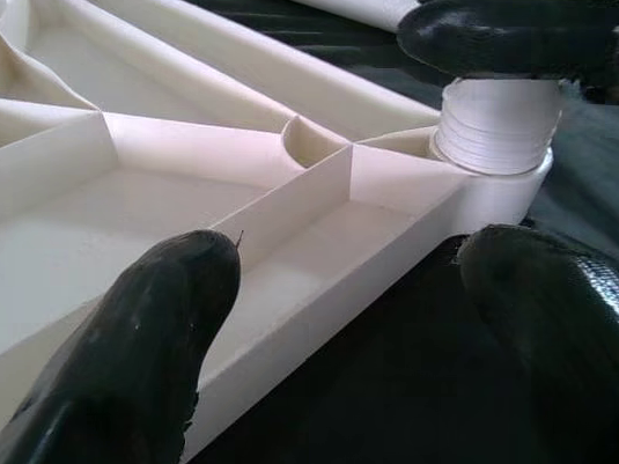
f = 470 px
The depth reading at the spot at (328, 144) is 245 millimetres.
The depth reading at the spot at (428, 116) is 262 millimetres.
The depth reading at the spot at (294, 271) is 216 millimetres.
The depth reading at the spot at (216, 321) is 90 millimetres.
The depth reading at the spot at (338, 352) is 201 millimetres.
